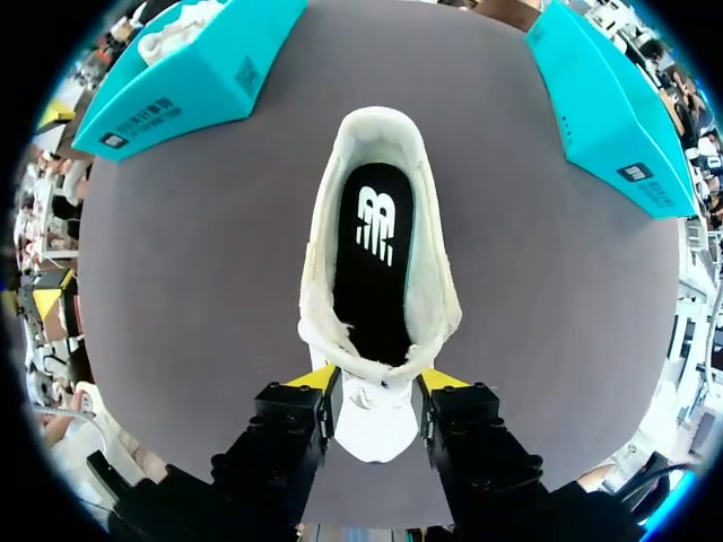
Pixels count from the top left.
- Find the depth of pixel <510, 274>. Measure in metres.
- 0.226m.
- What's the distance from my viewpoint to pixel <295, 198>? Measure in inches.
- 8.5in.
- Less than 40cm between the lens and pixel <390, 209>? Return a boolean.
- True
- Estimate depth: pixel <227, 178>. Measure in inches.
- 8.4in.
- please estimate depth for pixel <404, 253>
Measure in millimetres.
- 179mm.
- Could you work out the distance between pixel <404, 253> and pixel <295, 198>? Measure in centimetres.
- 12.4cm.
